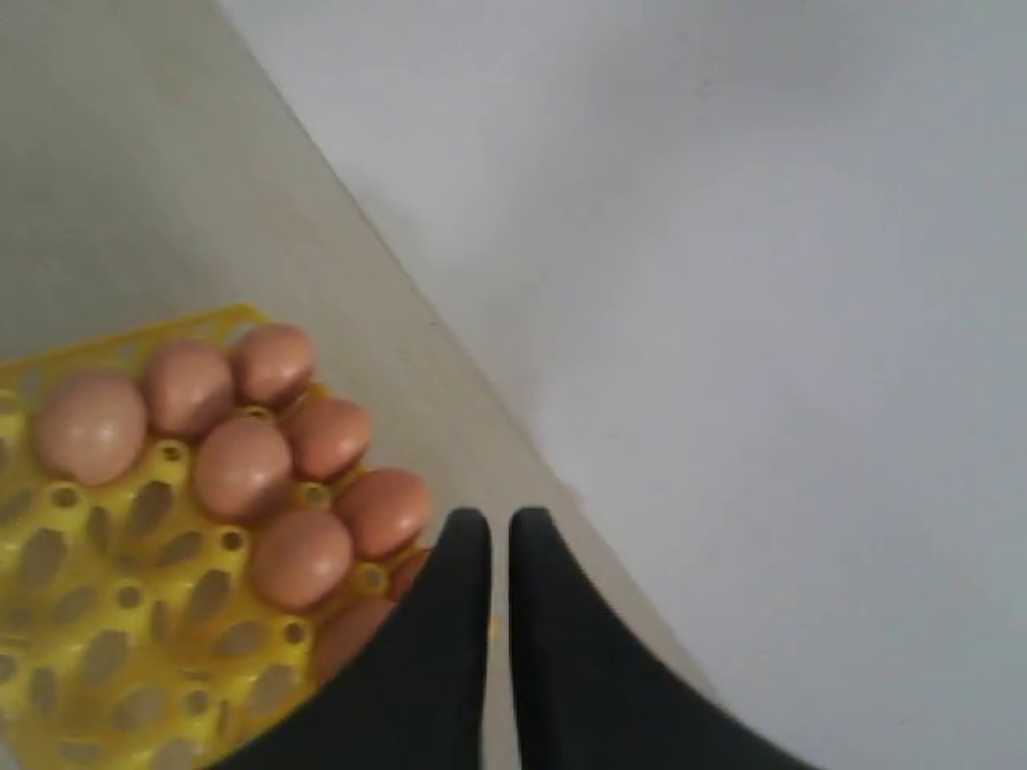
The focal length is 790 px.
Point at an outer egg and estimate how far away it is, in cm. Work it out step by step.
Position in the image: (305, 552)
Edge pixels: (266, 530), (336, 586)
Size in pixels = √((336 − 266)² + (586 − 530)²) = 90 px
Real size ≈ 4.0 cm
Depth = focal length × real size / size in pixels = 790 × 4.0 / 90 = 35.1 cm
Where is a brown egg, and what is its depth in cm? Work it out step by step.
Position in the image: (90, 424)
Edge pixels: (89, 371), (89, 485)
Size in pixels = 485 − 371 = 114 px
Real size ≈ 5.0 cm
Depth = focal length × real size / size in pixels = 790 × 5.0 / 114 = 34.6 cm
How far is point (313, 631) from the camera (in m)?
0.347
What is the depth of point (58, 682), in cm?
30.1
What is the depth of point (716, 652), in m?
0.536
